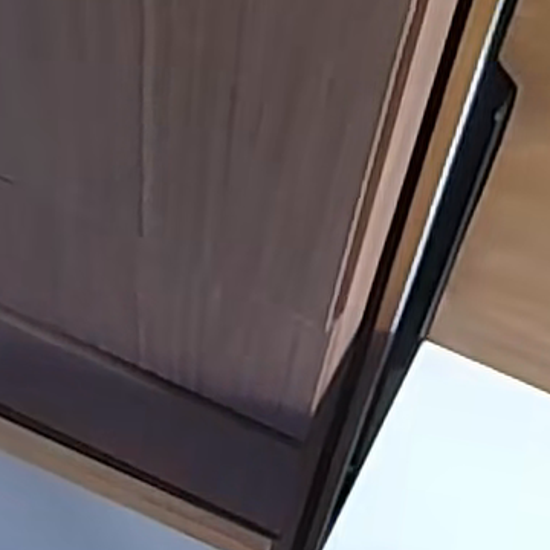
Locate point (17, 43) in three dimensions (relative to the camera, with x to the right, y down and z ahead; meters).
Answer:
(-0.185, -0.165, 0.762)

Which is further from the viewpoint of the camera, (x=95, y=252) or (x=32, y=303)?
(x=32, y=303)

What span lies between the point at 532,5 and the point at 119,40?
0.267m

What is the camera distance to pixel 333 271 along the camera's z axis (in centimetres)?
77.7

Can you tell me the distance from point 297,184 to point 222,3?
13.6 cm

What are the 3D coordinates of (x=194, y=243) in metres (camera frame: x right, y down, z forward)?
(-0.063, -0.024, 0.831)

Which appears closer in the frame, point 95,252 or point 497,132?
point 497,132

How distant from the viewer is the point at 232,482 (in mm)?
1148

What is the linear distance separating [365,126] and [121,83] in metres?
0.184

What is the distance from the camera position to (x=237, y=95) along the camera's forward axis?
2.276 feet

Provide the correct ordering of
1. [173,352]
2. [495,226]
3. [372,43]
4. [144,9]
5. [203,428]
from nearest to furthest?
[372,43] < [144,9] < [495,226] < [173,352] < [203,428]

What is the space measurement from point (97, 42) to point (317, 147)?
16.7cm

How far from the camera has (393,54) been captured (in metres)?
0.616

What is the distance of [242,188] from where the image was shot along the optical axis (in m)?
0.758

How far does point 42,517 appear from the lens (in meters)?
1.340

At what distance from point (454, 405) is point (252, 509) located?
346mm

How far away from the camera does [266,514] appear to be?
45.64 inches

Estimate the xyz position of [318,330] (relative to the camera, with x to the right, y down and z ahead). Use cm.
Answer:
(3.5, 4.5, 84.9)

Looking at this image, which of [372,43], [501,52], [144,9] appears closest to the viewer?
[372,43]

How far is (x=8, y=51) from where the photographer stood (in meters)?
0.775

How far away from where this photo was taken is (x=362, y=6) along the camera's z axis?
0.602m

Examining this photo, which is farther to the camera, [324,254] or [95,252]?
[95,252]

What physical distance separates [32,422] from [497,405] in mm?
592
